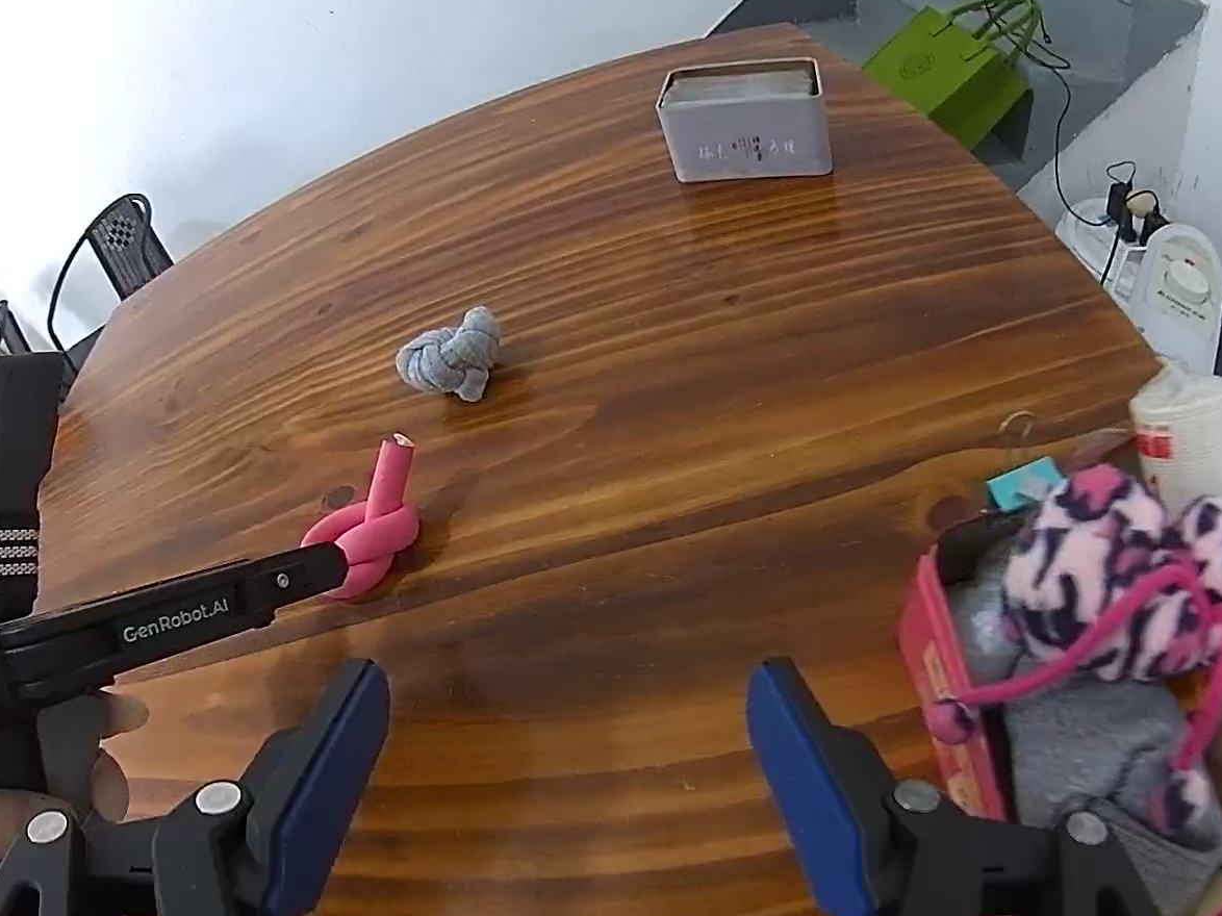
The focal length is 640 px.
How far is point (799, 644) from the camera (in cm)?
21.2
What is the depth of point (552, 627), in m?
0.25
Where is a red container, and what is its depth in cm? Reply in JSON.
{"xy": [922, 629], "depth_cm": 16.4}
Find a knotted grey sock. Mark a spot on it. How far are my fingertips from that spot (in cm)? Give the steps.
Where the fingertips would meet: at (570, 678), depth: about 12.9 cm
Knotted grey sock: at (455, 360), depth: about 31.5 cm
Ahead = object depth - fingertip depth = 31.5 - 12.9 = 18.6 cm
Right of the fingertips: about -5.7 cm
Down from the fingertips: about -10.8 cm
Straight-line distance = sqrt(ahead^2 + right^2 + down^2) = sqrt(18.6^2 + (-5.7)^2 + (-10.8)^2) = 22.3 cm
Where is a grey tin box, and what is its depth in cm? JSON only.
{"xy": [746, 126], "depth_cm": 33.8}
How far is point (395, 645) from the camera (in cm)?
27.0
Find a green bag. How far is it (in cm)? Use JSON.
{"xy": [960, 64], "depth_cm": 71.5}
